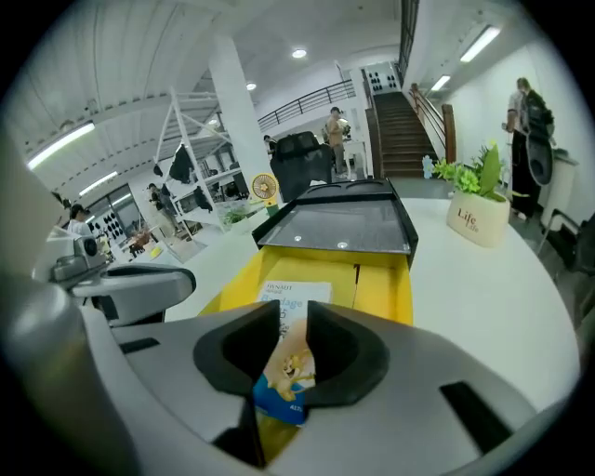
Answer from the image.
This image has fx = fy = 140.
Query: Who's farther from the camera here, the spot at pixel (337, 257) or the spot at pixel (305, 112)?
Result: spot at pixel (305, 112)
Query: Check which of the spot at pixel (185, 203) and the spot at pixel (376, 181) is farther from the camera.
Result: spot at pixel (185, 203)
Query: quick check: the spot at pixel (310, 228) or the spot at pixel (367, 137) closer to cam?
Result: spot at pixel (310, 228)
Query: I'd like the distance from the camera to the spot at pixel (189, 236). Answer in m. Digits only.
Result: 3.29
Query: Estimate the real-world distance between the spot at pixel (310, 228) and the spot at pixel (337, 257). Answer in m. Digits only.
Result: 0.06
